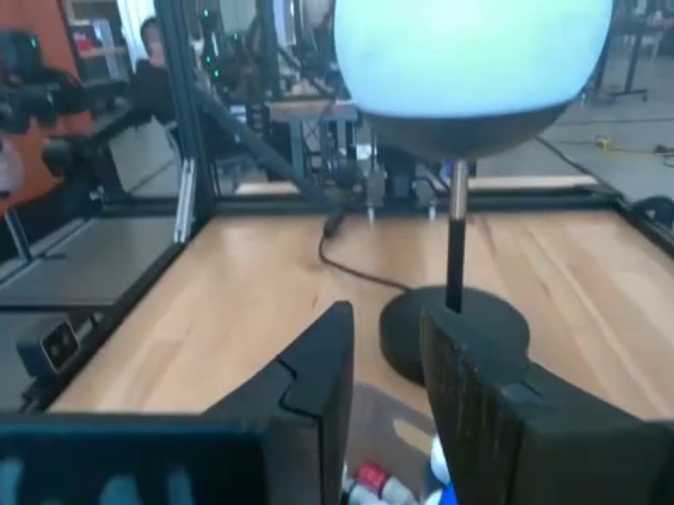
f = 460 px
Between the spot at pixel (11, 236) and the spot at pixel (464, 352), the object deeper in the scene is the spot at pixel (11, 236).
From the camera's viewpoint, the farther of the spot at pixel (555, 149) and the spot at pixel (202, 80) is the spot at pixel (555, 149).
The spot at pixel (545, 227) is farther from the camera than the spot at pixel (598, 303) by 8 in.
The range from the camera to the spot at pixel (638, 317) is 20 in.
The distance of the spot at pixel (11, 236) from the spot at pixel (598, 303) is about 123 in.
